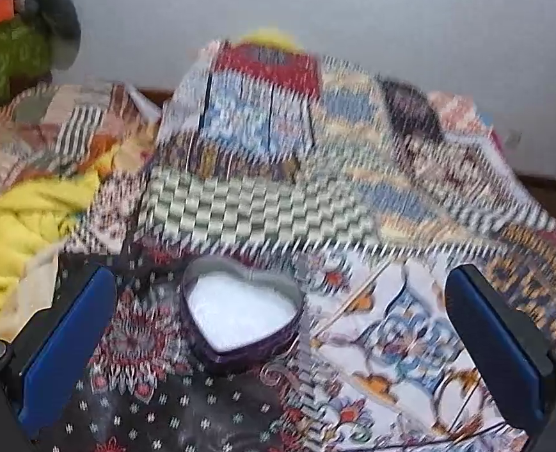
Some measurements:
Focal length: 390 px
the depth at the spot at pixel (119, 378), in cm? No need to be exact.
about 26 centimeters
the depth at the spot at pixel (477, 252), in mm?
about 408 millimeters
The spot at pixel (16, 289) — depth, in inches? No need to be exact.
about 13 inches
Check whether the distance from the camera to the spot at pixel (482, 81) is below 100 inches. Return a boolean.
true
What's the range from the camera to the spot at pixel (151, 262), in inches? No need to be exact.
about 14 inches
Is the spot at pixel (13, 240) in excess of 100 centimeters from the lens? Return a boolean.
false
